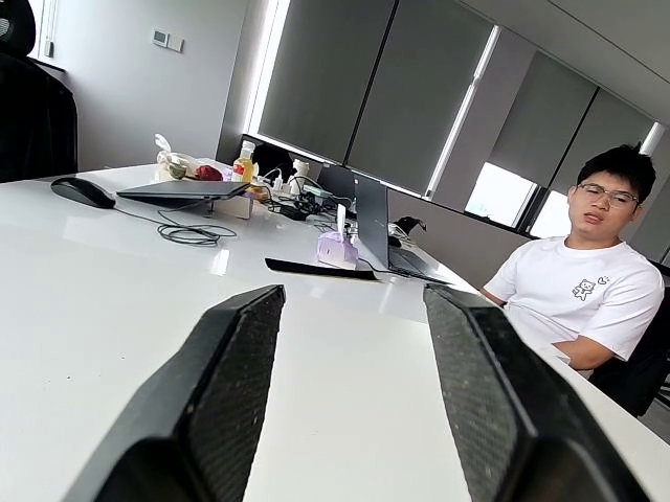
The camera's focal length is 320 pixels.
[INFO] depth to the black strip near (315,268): 66.9 centimeters.
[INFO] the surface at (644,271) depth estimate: 86.4 centimeters.
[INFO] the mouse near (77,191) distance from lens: 57.8 centimeters.
